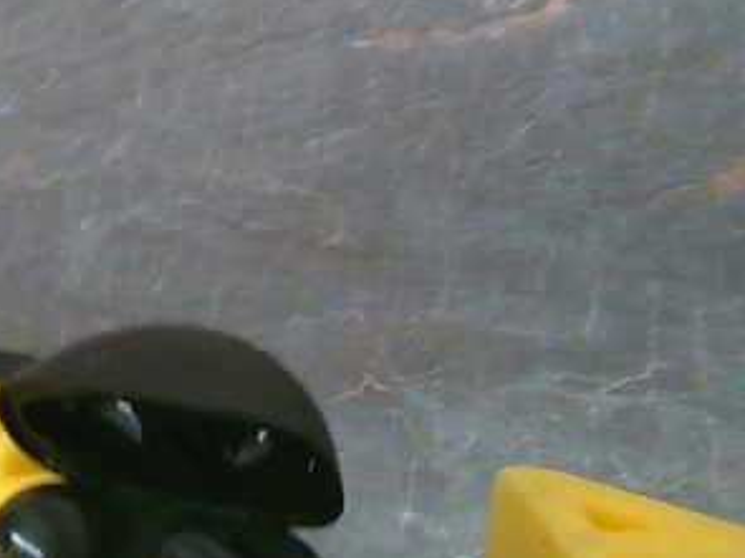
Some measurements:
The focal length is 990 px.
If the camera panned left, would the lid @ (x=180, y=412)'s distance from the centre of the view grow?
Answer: no
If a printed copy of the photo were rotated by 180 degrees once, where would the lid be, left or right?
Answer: right
